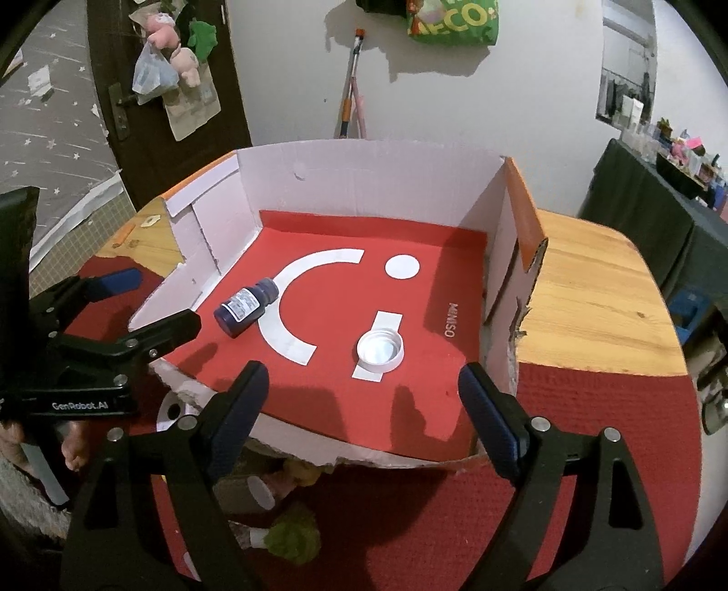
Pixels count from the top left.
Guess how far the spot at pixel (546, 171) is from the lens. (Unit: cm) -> 97.1
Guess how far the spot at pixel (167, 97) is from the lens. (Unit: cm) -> 78.0
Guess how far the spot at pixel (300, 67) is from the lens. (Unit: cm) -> 100.7
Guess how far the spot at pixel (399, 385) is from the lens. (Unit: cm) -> 17.9
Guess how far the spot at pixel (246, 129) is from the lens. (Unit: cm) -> 135.4
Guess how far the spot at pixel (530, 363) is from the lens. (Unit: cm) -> 18.6
